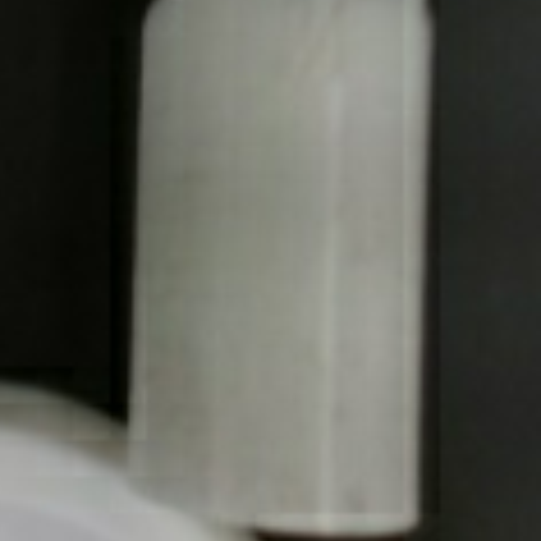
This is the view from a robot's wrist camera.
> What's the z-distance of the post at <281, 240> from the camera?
9.1 cm
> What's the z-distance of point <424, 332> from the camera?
14.0 cm
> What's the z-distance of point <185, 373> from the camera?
9.3 cm
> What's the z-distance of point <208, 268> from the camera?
9.2 cm
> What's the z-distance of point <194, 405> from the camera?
9.3 cm
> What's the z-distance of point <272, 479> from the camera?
9.0 cm
